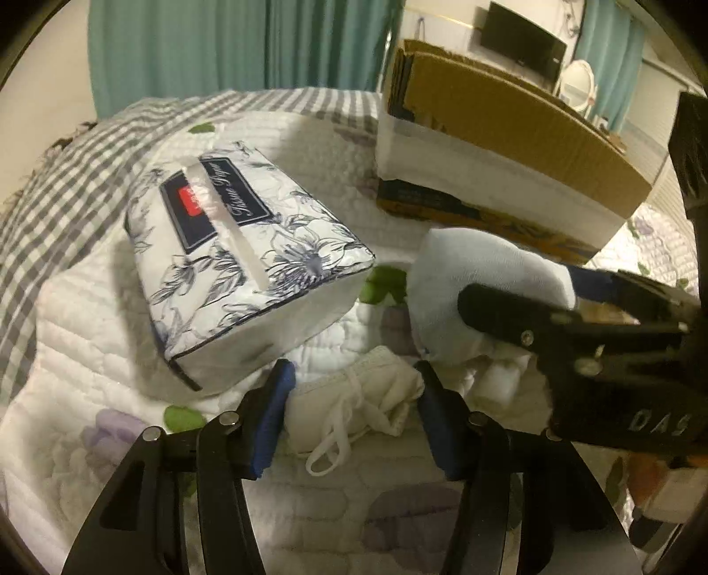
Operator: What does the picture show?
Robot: Black grippers handle white cloth items on a quilted bed, beside a floral-patterned package and a cardboard box.
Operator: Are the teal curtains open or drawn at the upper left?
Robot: The curtains there are drawn closed.
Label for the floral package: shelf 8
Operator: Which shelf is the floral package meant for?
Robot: Shelf 8
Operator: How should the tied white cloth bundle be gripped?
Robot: Gently, around its middle
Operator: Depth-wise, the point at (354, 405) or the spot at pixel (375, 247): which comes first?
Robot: the point at (354, 405)
